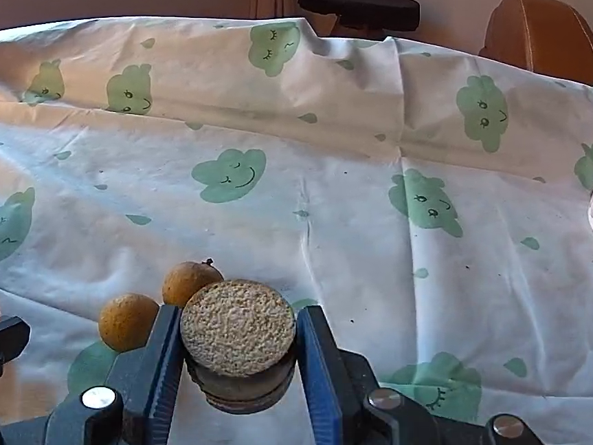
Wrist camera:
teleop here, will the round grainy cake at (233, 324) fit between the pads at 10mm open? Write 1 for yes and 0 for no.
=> 0
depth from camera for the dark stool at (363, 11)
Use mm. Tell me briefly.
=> Maybe 1683mm.
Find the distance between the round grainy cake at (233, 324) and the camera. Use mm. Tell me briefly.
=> 110mm from the camera.
